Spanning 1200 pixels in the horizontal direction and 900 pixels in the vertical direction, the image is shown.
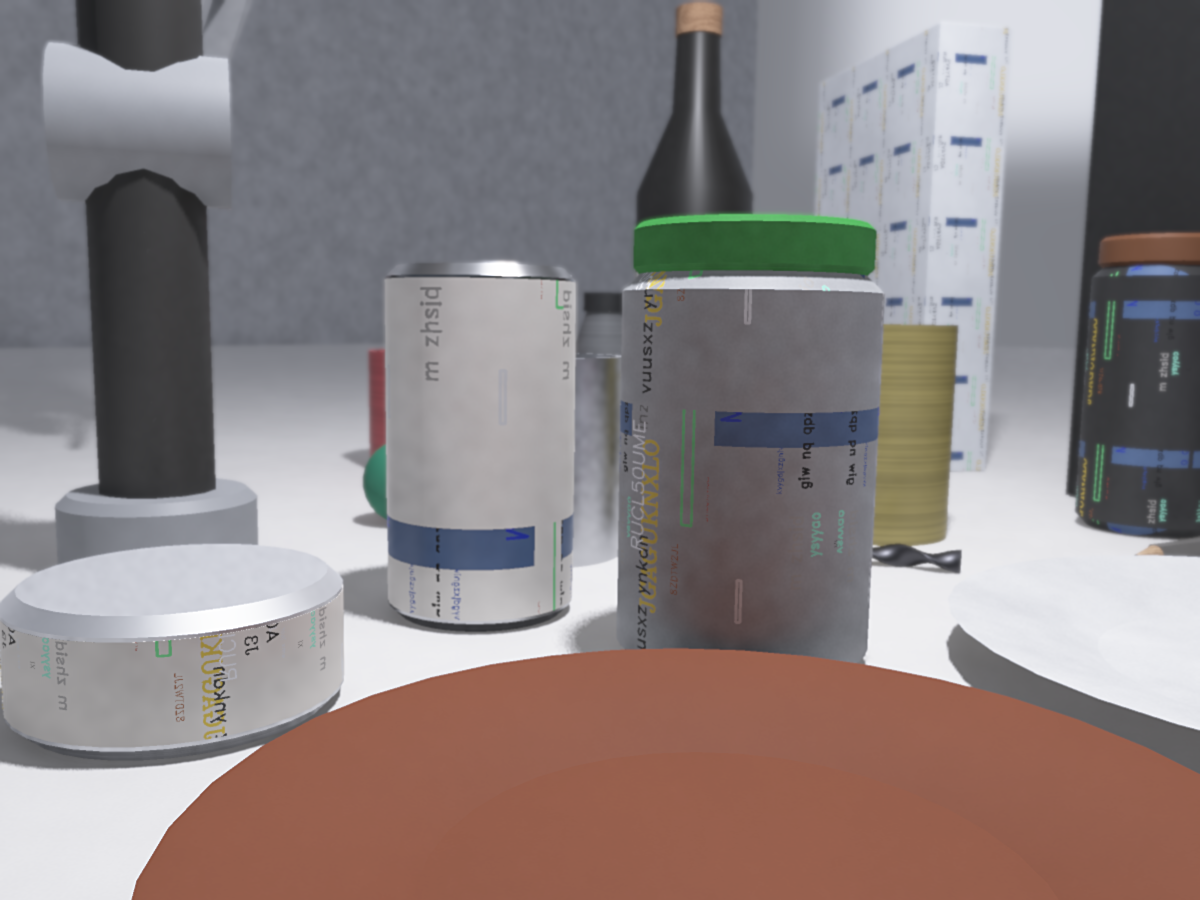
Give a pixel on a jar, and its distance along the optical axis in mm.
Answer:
(749, 435), 278 mm

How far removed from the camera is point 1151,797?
0.204 m

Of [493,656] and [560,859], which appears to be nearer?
[560,859]

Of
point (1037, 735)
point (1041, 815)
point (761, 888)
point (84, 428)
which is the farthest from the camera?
point (84, 428)

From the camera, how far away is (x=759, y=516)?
0.921 feet

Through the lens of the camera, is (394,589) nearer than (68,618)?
No

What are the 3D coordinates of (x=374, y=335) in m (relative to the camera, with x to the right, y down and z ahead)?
(-0.822, -0.418, 3.767)

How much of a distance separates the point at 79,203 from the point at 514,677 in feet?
10.258

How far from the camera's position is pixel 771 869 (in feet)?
0.628

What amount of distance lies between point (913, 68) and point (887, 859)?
653 millimetres

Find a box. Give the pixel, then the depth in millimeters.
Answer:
(928, 190), 708 millimeters

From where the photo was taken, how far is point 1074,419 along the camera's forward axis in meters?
0.636

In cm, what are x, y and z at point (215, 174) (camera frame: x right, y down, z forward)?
(-14.3, -10.2, 38.3)

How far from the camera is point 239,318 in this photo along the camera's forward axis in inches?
131.62

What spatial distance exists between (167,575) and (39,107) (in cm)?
307.0

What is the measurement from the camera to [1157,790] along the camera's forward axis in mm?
205

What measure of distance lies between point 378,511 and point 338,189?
3315 millimetres

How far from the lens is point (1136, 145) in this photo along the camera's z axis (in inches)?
23.03

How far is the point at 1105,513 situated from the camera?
1.718ft
